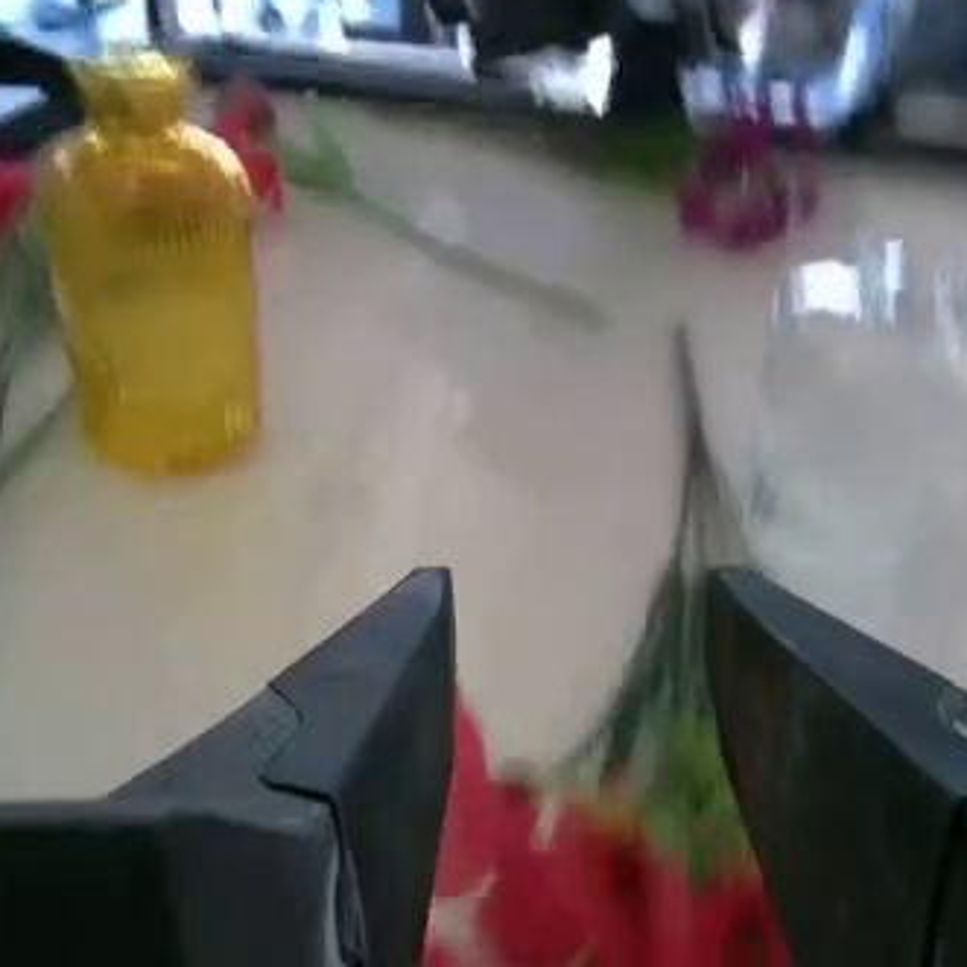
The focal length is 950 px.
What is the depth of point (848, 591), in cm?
30.8
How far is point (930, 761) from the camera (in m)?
0.062
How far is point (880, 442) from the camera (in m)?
0.274
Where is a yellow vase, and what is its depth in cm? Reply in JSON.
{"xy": [141, 182], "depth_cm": 27.4}
